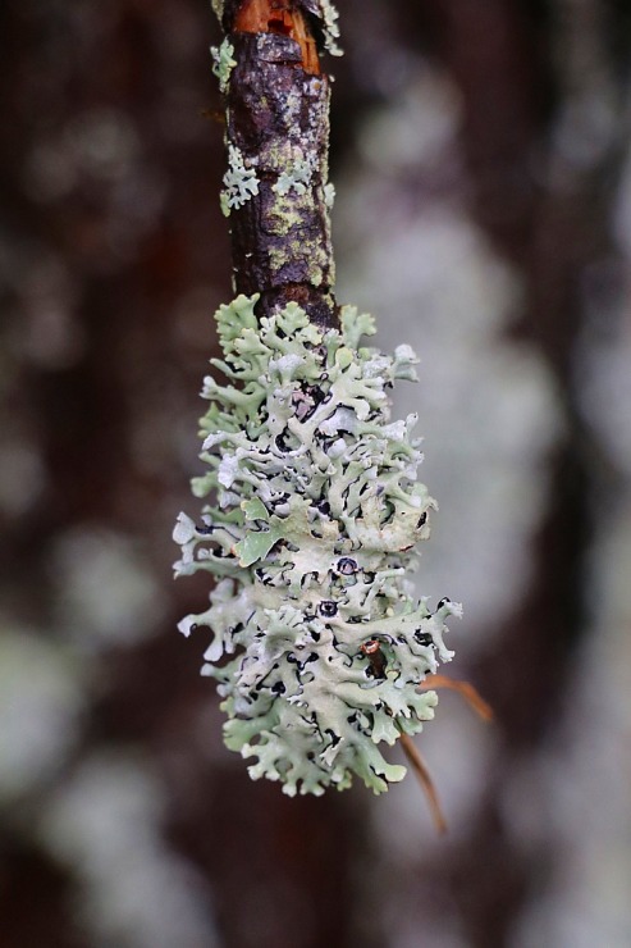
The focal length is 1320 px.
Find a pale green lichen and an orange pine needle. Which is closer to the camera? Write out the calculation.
Pale green lichen: pixel (312, 552), depth ~ 12.8 cm
Orange pine needle: pixel (424, 782), depth ~ 14.9 cm
Compare the depths: 12.8 < 14.9
Answer: pale green lichen
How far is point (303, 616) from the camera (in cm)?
12.7
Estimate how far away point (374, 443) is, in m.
0.129
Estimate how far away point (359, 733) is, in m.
0.128
